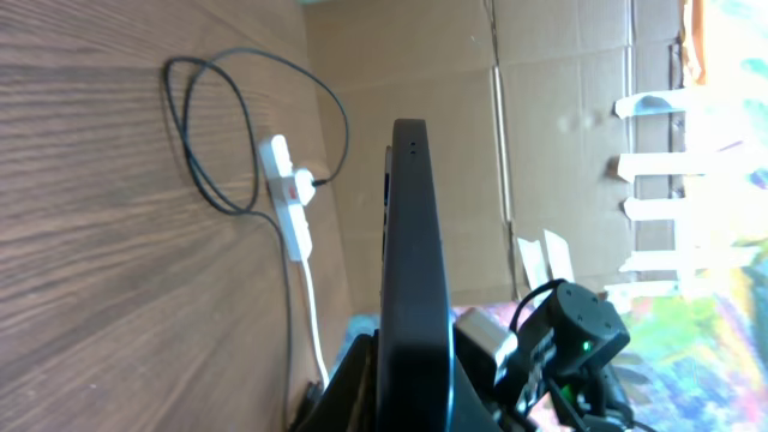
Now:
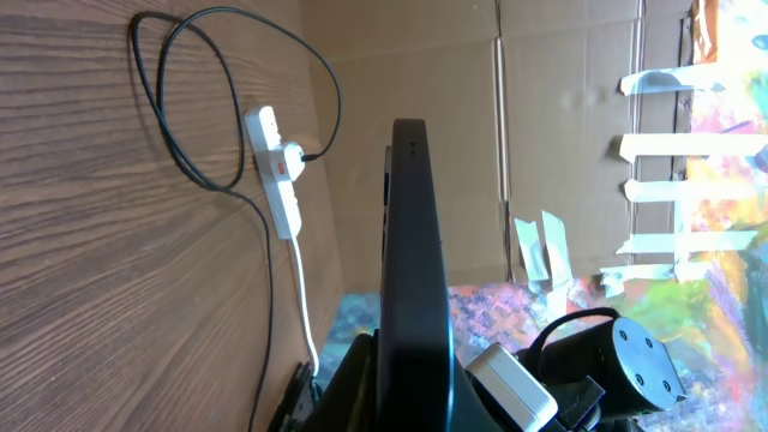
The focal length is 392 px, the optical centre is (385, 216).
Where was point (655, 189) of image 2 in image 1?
[654, 206]
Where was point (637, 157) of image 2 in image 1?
[636, 177]
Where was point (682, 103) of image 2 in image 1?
[676, 124]
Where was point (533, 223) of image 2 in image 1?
[536, 242]
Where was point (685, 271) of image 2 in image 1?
[690, 288]
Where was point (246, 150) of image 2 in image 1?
[260, 177]
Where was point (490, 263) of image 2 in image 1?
[495, 283]
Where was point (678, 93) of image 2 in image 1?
[671, 114]
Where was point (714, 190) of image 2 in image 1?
[713, 207]
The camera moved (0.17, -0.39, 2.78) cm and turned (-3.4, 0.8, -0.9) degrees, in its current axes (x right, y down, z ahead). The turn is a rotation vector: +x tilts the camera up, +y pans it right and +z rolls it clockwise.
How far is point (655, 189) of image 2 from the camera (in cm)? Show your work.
In image 1: (654, 206)
Lens distortion: small
Corrected for the turn = (654, 206) rotated by (3.4, -0.8, 0.9) degrees = (647, 187)
Shift in x = 647 - 655 = -8 px, too small to triangulate
Estimated depth ≈ 94.5 cm
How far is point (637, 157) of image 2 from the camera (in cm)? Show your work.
In image 1: (636, 177)
Lens distortion: small
Corrected for the turn = (636, 177) rotated by (3.4, -0.8, 0.9) degrees = (631, 158)
Shift in x = 631 - 637 = -6 px, too small to triangulate
Estimated depth ≈ 92.9 cm
